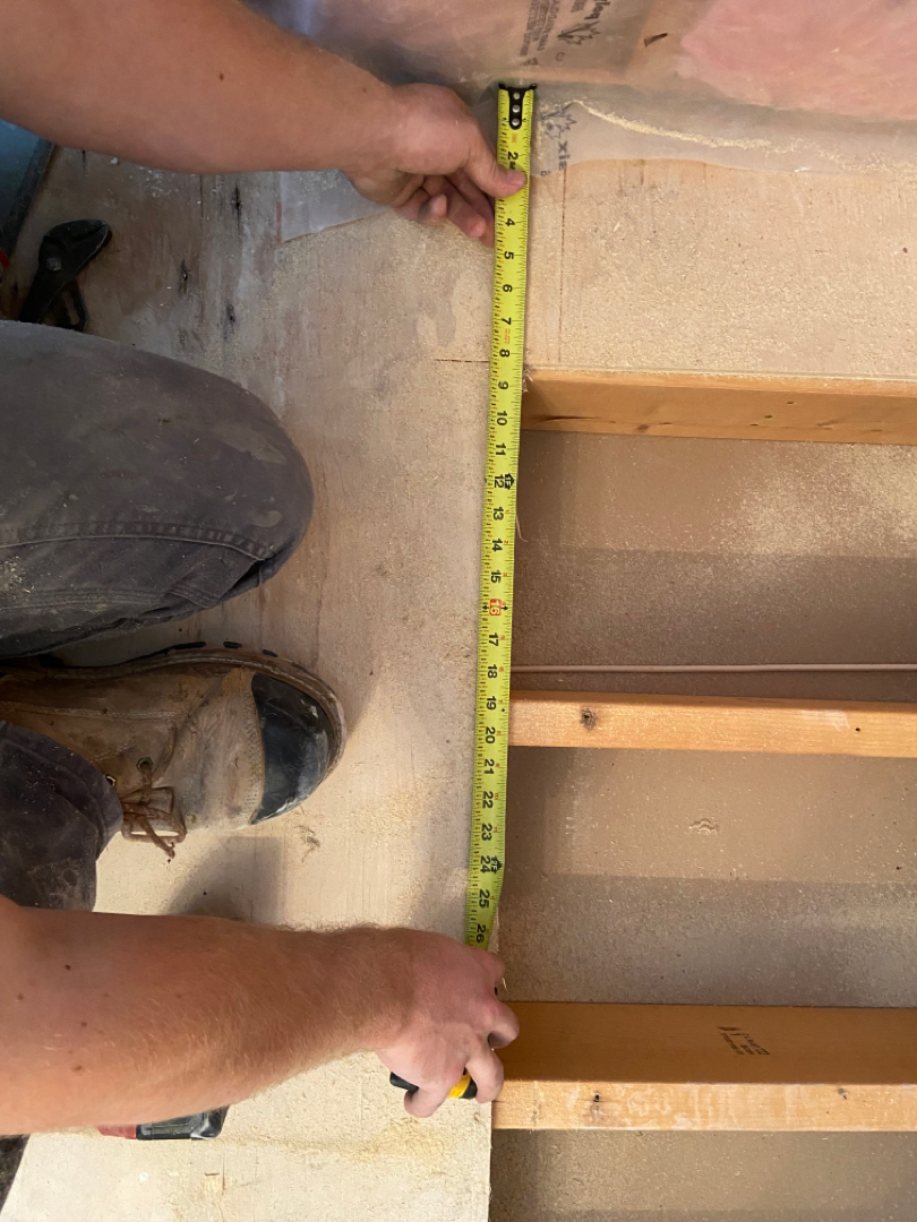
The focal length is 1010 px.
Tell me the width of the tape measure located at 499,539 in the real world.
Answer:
~2.3 cm
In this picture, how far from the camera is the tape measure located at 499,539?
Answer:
~79.1 cm
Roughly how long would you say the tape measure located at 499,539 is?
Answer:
~78.5 cm
